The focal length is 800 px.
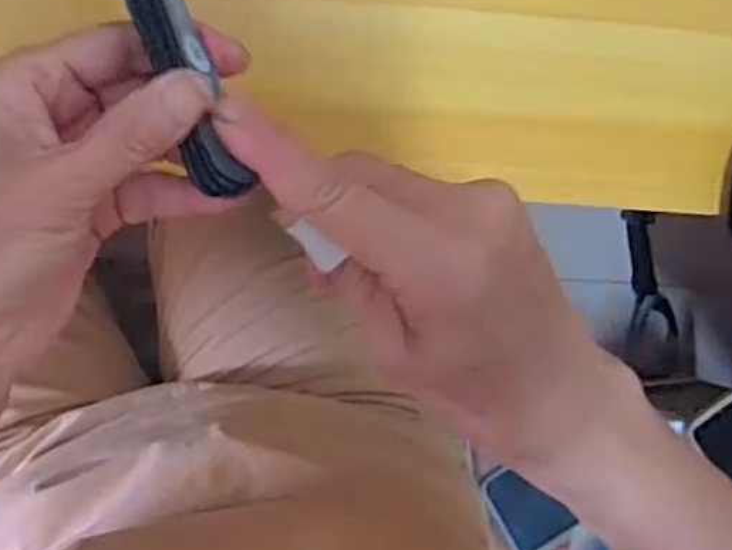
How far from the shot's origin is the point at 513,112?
0.420 m

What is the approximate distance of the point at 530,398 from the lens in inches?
9.68

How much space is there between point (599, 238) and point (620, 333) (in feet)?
0.358

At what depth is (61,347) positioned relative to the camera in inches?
19.22

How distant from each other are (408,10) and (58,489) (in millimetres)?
296

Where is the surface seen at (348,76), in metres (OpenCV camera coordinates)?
(-0.010, -0.098, 0.385)

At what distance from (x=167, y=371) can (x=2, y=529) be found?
0.166 metres

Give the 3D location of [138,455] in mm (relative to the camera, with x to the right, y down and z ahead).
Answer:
(-113, 87, 391)

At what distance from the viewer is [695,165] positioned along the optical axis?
0.450m

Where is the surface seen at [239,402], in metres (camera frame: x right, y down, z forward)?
(-0.073, 0.069, 0.450)

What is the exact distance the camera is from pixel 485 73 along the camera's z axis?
1.349 feet

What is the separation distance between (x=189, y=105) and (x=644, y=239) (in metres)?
0.849

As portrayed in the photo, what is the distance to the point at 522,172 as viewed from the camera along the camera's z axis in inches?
16.57

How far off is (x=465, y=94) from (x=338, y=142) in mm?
73

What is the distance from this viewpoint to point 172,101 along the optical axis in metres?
0.215

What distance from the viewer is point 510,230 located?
0.756 ft

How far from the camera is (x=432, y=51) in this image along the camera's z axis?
0.401m

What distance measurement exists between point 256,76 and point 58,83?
0.152 m
